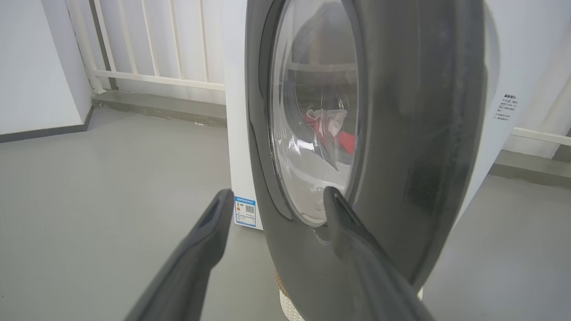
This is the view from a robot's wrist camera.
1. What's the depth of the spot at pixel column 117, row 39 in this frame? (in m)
Around 1.292 meters
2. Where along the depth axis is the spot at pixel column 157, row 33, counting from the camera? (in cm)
Around 123.2 centimeters
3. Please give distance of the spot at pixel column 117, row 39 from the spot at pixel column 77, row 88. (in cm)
Around 37.1 centimeters
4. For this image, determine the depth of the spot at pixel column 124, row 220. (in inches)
Around 26.7 inches
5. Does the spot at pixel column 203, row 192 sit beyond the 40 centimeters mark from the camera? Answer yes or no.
Yes
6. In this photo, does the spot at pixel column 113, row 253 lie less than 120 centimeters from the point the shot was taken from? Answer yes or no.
Yes
